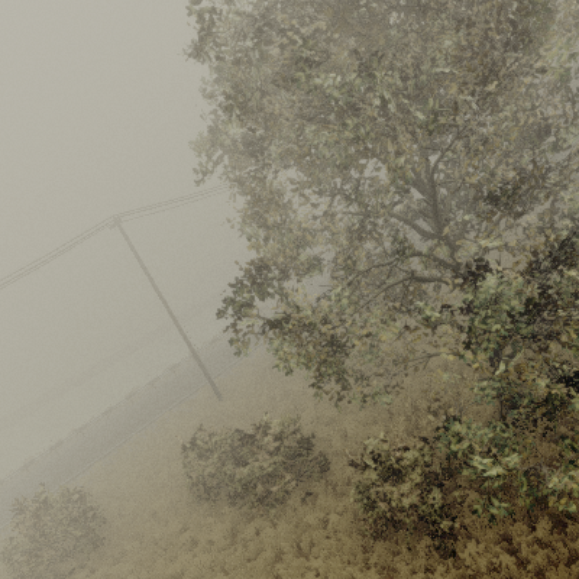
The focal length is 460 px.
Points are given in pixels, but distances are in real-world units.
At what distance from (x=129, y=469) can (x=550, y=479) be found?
2207cm

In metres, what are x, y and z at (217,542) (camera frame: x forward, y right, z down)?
(15.60, -2.34, 8.51)

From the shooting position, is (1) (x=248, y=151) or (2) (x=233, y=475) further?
(2) (x=233, y=475)

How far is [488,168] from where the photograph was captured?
10870mm

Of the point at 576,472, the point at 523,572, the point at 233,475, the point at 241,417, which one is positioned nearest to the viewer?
the point at 576,472

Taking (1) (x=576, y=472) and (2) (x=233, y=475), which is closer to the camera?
(1) (x=576, y=472)

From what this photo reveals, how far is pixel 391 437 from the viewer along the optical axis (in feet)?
51.8

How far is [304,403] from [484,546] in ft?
41.6

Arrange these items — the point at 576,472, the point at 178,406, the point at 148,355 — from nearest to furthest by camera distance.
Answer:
the point at 576,472 < the point at 178,406 < the point at 148,355

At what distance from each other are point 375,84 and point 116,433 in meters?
30.7

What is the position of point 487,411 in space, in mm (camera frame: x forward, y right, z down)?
(13996, 6262, 3865)

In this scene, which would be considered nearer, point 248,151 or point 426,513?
point 426,513

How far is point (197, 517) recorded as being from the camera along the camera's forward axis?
55.5 feet

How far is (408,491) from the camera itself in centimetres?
1038

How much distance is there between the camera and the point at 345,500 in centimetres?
1409

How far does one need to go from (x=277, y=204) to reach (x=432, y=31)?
15.1 ft

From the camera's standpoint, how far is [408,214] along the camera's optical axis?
15.3 meters

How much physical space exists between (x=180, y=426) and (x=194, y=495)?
34.7 feet

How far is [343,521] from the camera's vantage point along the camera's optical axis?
12.8 metres

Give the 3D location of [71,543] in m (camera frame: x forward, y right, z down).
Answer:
(20.11, -9.08, 10.74)

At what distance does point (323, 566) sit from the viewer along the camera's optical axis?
39.0 feet

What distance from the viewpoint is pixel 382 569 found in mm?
11250

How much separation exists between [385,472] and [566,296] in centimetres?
580
